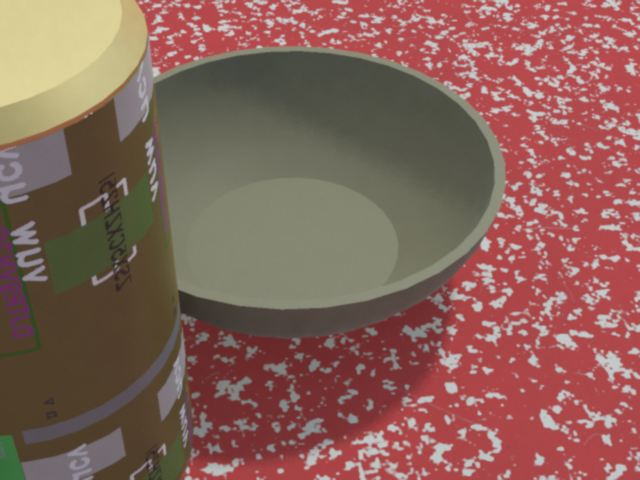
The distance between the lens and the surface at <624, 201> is 13.1 inches.
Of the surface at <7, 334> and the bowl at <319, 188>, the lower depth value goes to the surface at <7, 334>.
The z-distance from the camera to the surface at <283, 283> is 11.7 inches.
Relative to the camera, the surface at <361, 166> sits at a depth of 13.1 inches.
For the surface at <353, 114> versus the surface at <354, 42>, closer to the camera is the surface at <353, 114>.
